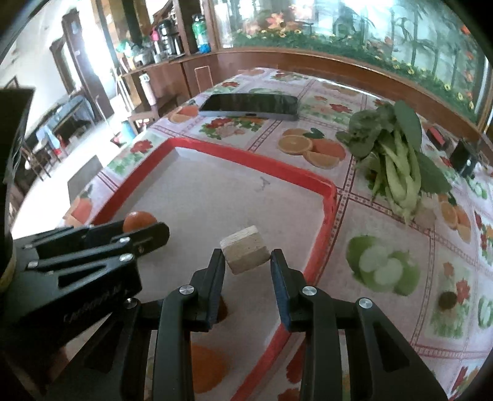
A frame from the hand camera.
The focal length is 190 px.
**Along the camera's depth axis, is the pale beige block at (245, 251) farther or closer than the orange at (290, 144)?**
Closer

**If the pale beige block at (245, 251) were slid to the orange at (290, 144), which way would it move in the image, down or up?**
Up

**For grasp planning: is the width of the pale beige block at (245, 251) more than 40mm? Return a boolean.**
False

